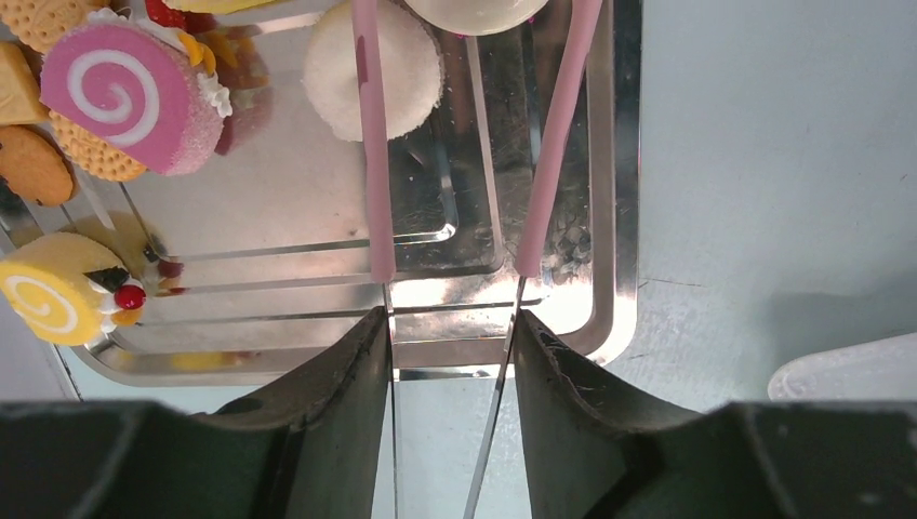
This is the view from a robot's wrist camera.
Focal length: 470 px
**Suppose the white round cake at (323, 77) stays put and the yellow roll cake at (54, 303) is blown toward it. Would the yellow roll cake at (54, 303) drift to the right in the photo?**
yes

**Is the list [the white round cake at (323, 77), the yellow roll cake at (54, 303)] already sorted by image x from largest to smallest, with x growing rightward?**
yes

